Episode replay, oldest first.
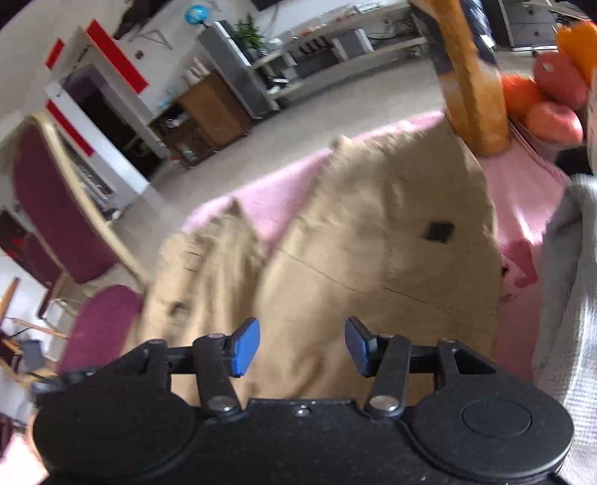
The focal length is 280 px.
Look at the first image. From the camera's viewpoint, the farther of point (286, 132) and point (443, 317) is point (286, 132).
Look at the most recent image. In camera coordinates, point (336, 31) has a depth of 154.9 cm.
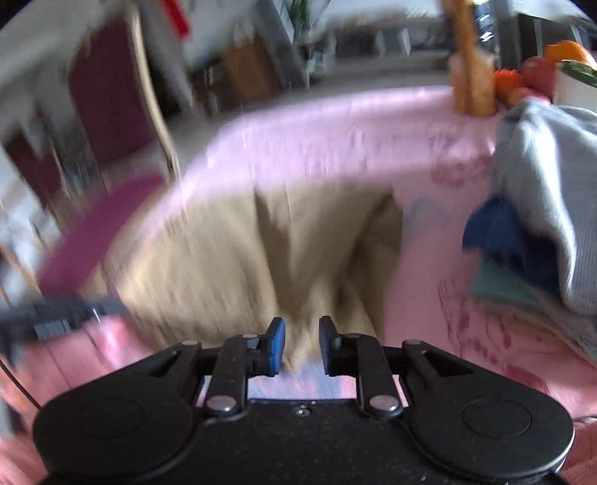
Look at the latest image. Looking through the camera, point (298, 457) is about 4.3 cm away.
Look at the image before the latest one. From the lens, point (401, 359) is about 7.4 cm away.
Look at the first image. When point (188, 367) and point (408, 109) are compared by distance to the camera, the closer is point (188, 367).
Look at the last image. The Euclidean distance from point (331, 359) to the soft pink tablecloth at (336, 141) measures 55.3 cm.
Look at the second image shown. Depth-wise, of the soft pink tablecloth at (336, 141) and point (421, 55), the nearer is the soft pink tablecloth at (336, 141).
